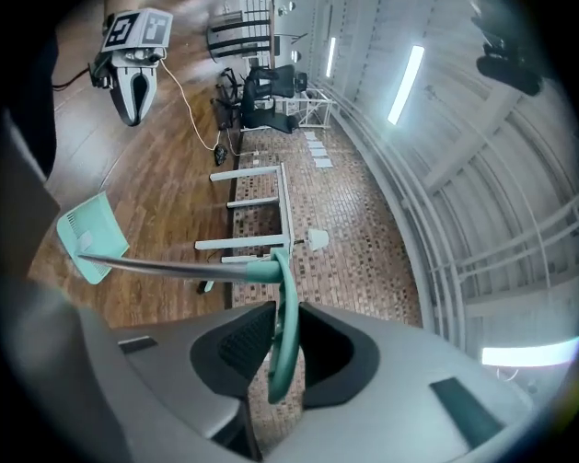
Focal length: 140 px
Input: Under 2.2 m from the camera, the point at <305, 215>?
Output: yes
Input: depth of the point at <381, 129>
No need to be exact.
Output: 2.1 m
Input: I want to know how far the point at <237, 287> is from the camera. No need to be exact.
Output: 1.3 m
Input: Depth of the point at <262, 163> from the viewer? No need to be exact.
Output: 2.1 m
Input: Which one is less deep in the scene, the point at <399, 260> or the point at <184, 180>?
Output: the point at <184, 180>
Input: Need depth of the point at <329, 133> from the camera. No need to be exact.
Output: 2.5 m
